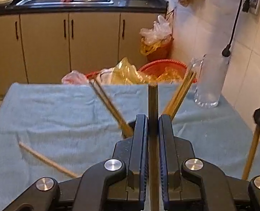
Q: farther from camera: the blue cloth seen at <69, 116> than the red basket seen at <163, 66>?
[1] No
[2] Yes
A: [1] No
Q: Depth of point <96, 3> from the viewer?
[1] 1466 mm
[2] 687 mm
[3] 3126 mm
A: [1] 1466 mm
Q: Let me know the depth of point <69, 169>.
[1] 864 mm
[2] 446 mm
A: [2] 446 mm
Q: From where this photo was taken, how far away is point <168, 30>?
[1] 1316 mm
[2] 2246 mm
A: [1] 1316 mm
